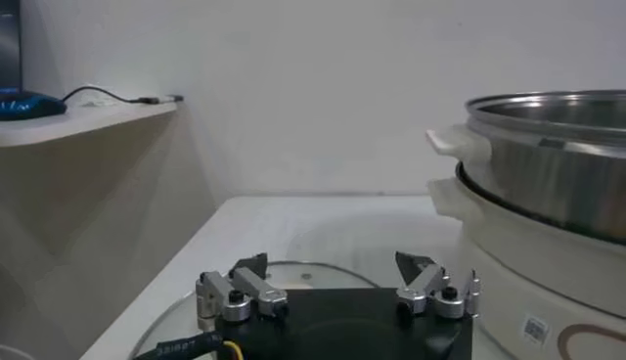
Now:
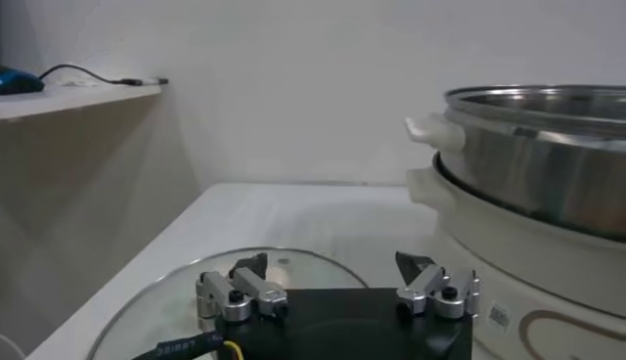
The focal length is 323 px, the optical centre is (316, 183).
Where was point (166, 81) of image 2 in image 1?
[181, 98]
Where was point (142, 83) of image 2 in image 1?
[158, 101]
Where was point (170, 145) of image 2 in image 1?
[186, 160]
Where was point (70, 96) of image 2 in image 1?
[93, 118]
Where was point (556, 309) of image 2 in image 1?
[595, 323]
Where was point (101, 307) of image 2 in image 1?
[128, 326]
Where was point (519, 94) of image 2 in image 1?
[541, 101]
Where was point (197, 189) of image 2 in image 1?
[213, 203]
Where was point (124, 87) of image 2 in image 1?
[141, 106]
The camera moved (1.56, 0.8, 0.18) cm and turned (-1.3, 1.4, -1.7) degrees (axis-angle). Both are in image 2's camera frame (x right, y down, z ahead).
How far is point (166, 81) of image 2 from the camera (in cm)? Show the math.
Same point in image 1: (181, 98)
Lens distortion: small
With the camera's turn undone = (181, 98) rotated by (1.3, -1.4, 1.7) degrees = (173, 85)
Shift in x = 173 - 166 = 7 px, too small to triangulate
Depth by eye ≈ 65.5 cm
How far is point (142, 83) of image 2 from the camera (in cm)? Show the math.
Same point in image 1: (158, 101)
Lens distortion: small
With the camera's turn undone = (158, 101) rotated by (1.3, -1.4, 1.7) degrees = (150, 87)
Shift in x = 150 - 142 = 8 px, too small to triangulate
Depth by eye ≈ 61.0 cm
